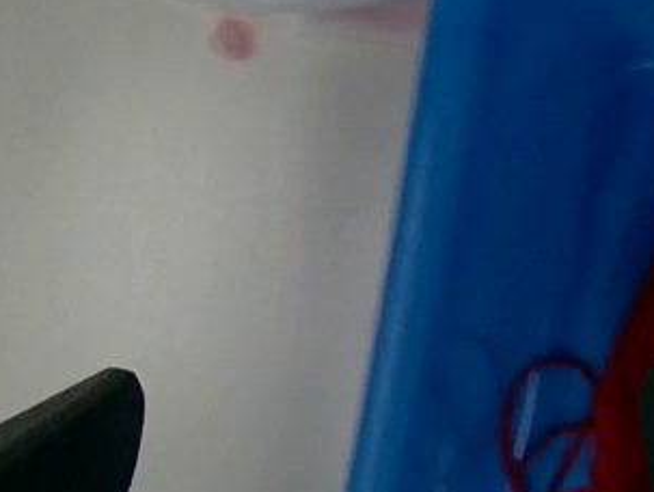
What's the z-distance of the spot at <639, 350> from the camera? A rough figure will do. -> 28 centimeters
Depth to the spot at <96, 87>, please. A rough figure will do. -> 42 centimeters
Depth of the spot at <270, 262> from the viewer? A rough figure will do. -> 39 centimeters
